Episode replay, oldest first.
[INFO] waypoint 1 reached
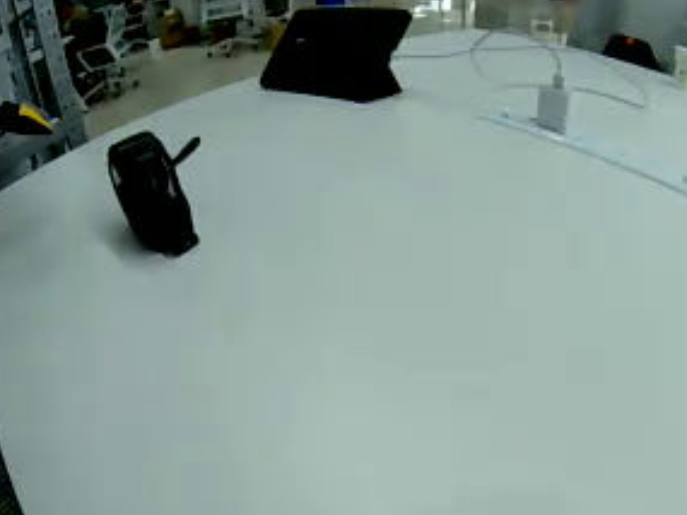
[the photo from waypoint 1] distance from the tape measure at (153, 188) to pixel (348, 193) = 16 cm.
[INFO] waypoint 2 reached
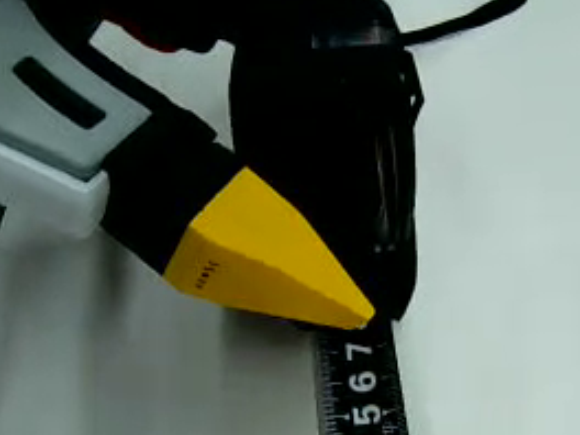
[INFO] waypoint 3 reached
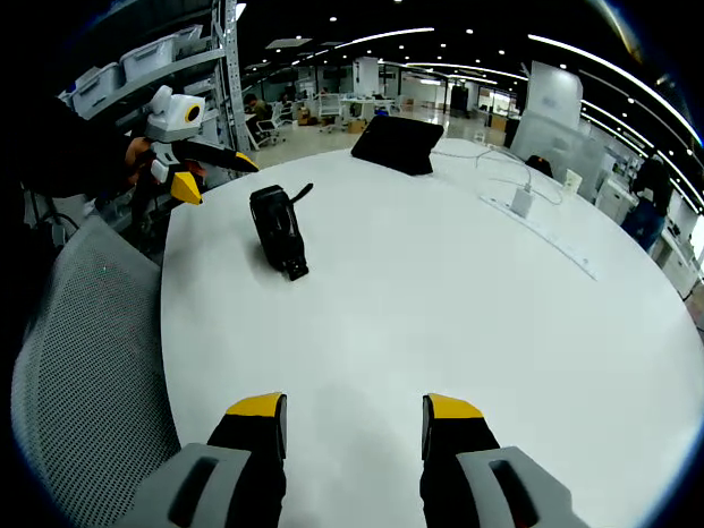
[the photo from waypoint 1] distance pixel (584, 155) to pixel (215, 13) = 433 cm.
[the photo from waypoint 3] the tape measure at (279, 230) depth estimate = 26 cm.
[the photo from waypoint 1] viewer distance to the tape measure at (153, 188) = 38 cm.
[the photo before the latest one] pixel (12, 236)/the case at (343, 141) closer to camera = The case at (343, 141).
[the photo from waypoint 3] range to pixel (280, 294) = 25 cm.
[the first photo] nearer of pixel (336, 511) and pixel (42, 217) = Pixel (336, 511).
